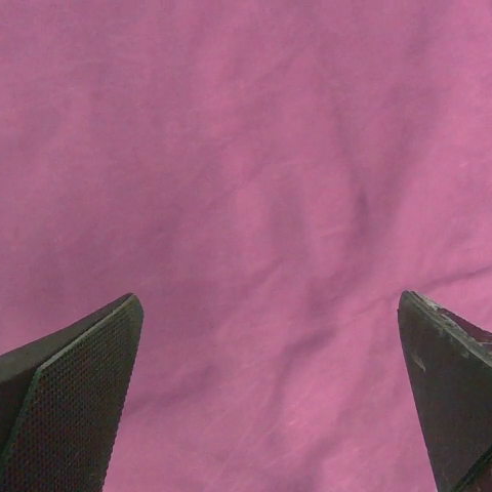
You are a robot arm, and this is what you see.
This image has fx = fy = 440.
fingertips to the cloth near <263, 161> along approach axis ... 125 mm
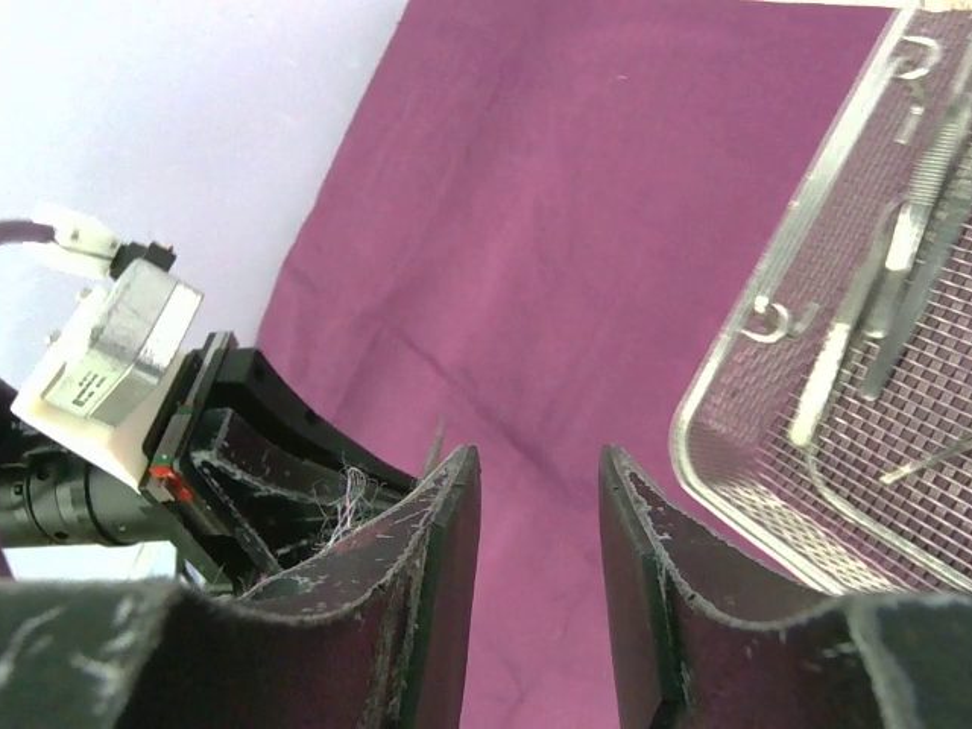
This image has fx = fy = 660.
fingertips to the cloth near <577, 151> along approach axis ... 325 mm
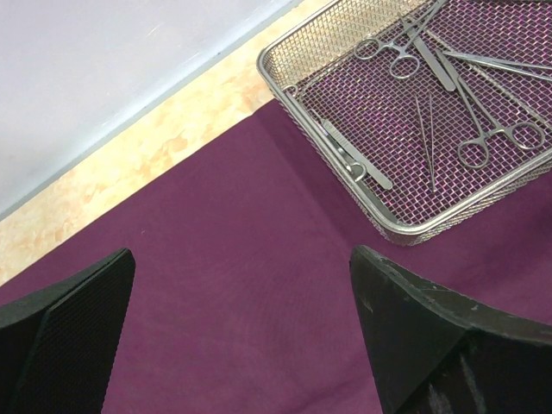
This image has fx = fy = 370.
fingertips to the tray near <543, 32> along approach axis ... 273 mm
